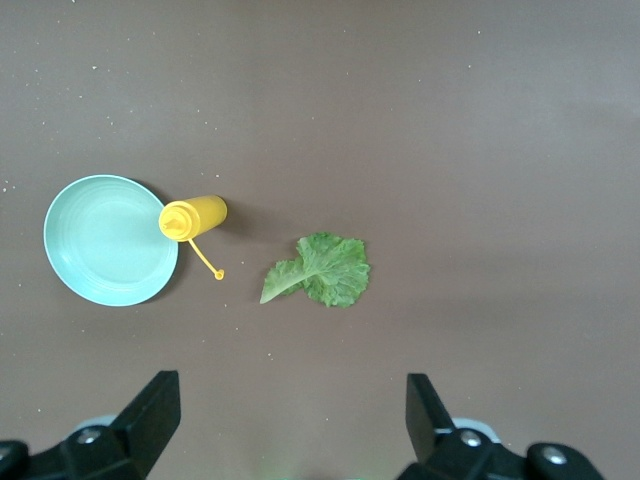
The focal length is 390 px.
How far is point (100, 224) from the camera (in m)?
0.581
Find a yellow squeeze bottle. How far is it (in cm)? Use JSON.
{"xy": [185, 219], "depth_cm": 43.5}
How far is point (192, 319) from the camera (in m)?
0.618
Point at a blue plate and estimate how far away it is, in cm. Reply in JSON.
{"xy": [107, 249], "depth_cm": 58.9}
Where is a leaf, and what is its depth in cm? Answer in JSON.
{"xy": [332, 269], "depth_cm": 58.3}
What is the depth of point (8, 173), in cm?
57.3
